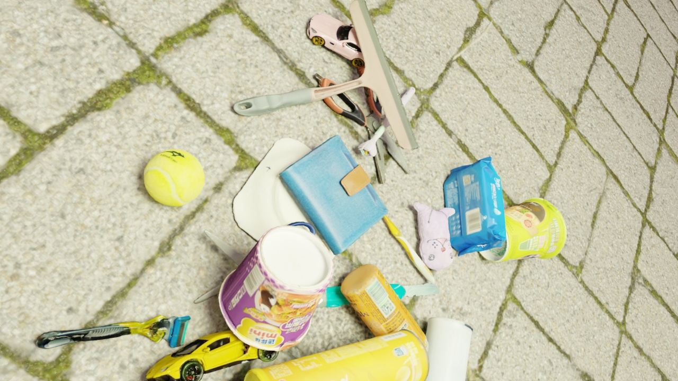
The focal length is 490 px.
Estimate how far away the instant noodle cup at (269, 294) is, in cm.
52.4
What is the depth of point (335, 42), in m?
0.747
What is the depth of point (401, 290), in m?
0.699
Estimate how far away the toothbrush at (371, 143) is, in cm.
78.2
